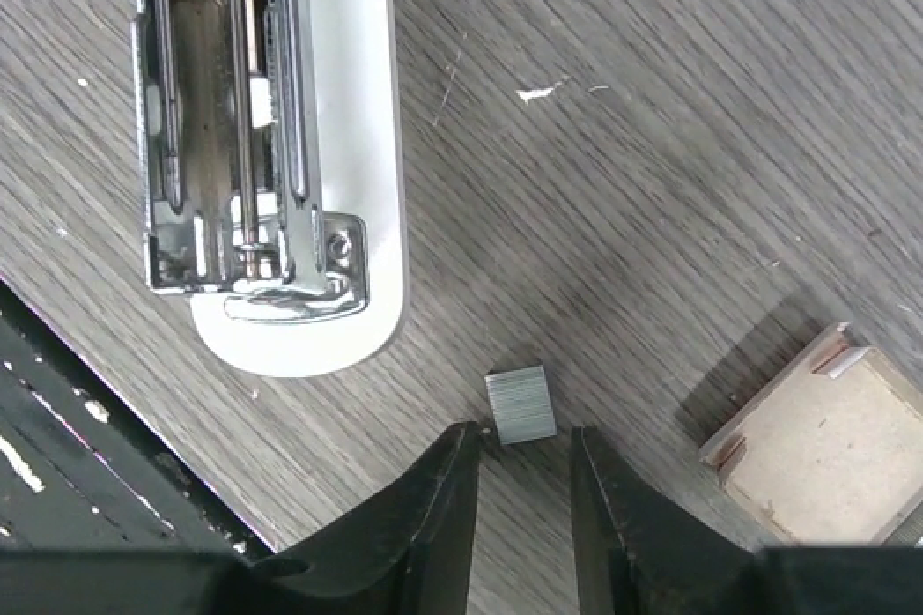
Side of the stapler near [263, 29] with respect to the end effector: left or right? left
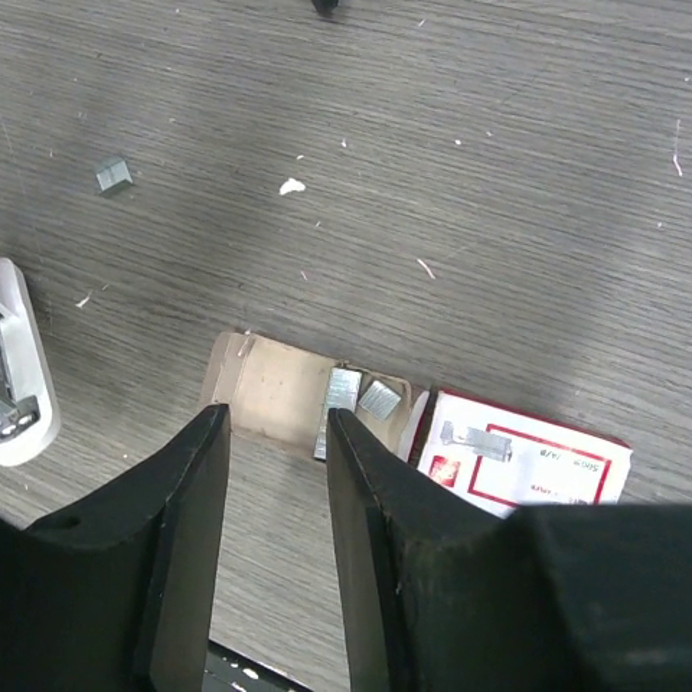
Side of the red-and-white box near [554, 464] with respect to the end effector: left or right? right
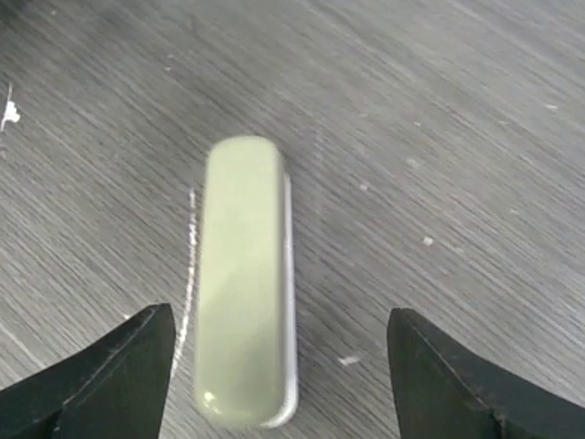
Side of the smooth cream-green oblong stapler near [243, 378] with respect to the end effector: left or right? left
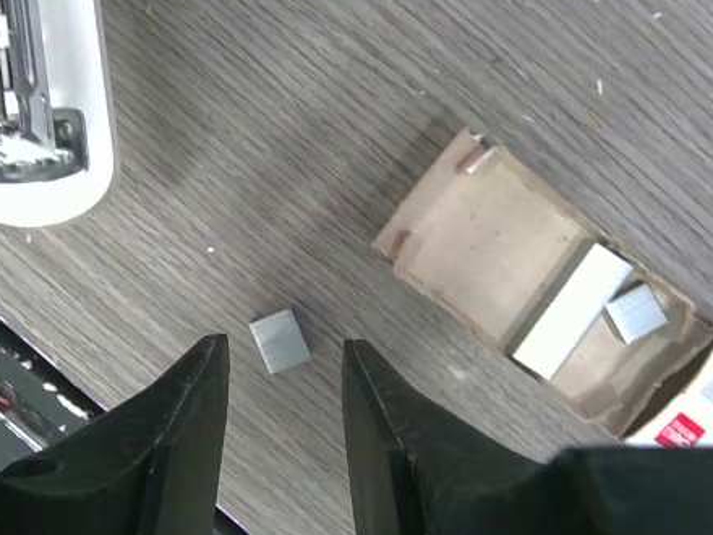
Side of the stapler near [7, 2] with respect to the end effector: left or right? left
